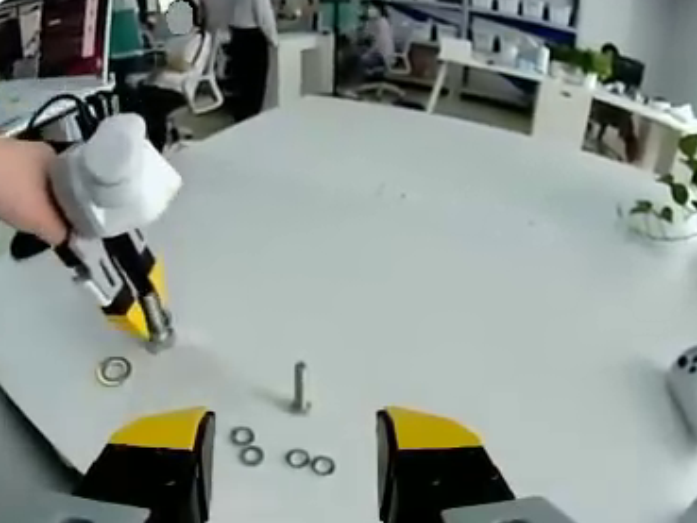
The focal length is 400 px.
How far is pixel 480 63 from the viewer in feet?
8.320

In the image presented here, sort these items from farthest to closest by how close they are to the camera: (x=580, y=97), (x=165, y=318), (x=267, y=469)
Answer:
(x=580, y=97), (x=165, y=318), (x=267, y=469)

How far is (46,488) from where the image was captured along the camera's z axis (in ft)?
0.687

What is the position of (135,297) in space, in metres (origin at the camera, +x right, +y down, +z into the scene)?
(-0.189, 0.035, 0.321)

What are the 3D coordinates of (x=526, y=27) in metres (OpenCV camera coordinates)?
(2.383, -2.844, 4.069)

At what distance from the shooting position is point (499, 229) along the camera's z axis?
22.78 inches

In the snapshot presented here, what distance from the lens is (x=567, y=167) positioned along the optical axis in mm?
851

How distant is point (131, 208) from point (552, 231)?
1.961ft

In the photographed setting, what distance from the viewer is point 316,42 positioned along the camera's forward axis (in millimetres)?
3665

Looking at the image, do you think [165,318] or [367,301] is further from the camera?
[367,301]

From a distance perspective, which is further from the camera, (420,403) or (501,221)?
(501,221)

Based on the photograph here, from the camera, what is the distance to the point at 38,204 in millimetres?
207

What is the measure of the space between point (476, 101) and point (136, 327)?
16.474 ft

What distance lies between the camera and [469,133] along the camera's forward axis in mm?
974

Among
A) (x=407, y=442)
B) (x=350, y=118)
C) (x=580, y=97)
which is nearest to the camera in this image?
(x=407, y=442)

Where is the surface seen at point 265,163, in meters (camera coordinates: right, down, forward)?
(-0.154, -0.186, 0.727)

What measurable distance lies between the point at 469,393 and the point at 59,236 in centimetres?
35.7

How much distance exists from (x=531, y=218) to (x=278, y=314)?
0.451 metres

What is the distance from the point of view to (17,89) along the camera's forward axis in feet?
2.342

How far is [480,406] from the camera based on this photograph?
32.7 cm

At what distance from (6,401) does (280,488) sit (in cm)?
27.5

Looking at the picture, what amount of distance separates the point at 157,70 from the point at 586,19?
478.5 cm
